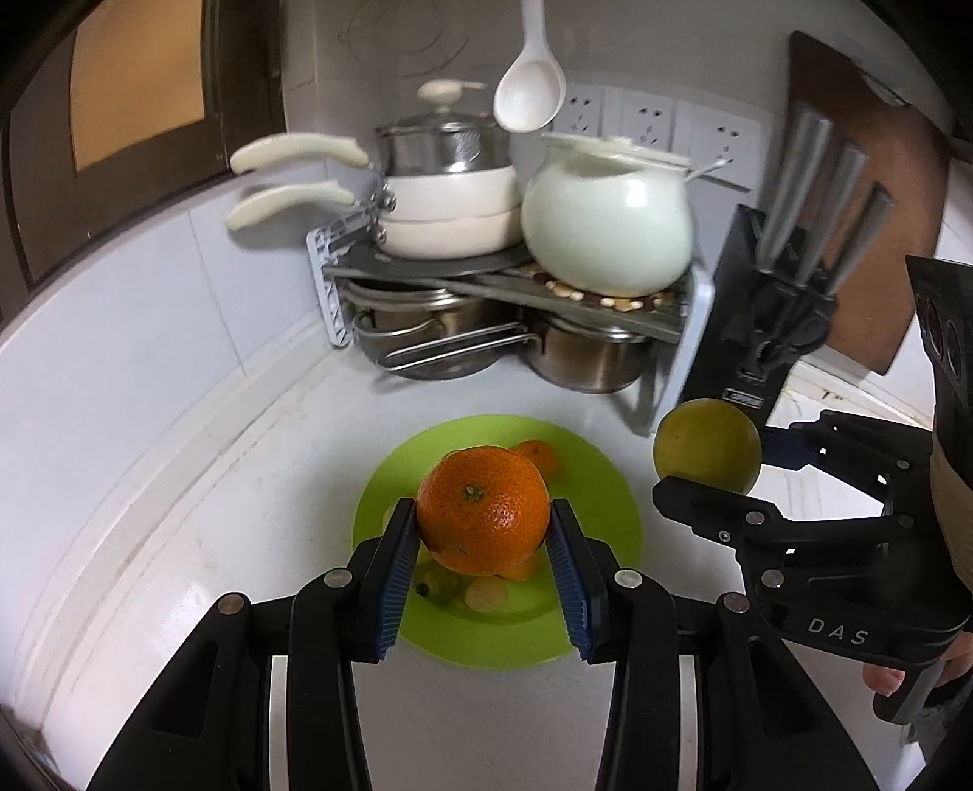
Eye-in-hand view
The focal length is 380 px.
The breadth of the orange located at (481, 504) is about 3.9 cm.
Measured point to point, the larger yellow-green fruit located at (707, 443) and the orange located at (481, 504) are 8.9 cm apart.
